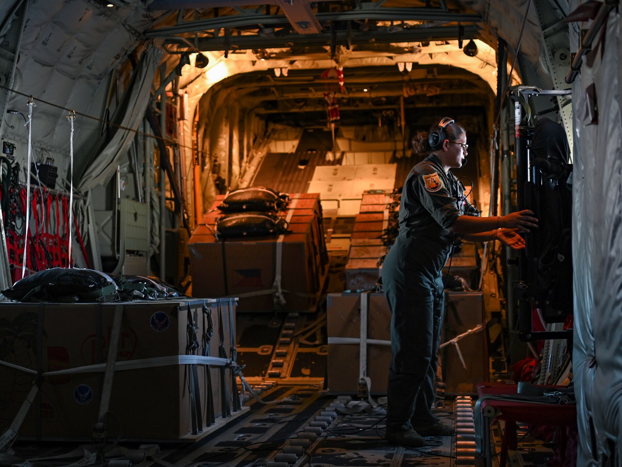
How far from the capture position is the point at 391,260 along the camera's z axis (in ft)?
13.9

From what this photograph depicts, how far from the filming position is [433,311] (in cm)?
423

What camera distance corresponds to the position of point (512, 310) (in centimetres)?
757

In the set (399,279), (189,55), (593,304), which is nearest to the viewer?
(593,304)

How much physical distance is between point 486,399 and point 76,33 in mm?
5769

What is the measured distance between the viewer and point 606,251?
80.9 inches

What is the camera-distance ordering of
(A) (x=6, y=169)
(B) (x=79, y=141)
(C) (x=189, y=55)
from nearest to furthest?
(A) (x=6, y=169) < (B) (x=79, y=141) < (C) (x=189, y=55)

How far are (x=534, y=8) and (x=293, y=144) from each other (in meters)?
9.54

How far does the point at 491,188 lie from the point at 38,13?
204 inches

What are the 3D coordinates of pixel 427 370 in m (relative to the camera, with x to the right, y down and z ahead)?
(0.75, 0.87, 4.31)

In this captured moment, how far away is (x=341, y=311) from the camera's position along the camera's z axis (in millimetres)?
6039

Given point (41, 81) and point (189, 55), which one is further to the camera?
point (189, 55)

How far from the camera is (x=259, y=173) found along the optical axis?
13.3 m

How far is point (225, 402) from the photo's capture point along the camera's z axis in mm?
4871

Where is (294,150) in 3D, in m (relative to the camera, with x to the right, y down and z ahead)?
(-0.37, -1.80, 14.72)

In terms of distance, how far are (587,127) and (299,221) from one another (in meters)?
6.41

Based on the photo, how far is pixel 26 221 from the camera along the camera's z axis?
6571 millimetres

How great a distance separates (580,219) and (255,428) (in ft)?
9.67

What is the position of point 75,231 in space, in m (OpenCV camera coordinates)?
(-2.66, -0.02, 7.63)

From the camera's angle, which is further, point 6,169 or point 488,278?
point 488,278

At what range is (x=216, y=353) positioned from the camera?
4.82 metres

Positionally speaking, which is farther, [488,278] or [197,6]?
[488,278]

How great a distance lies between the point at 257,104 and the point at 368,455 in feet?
36.1
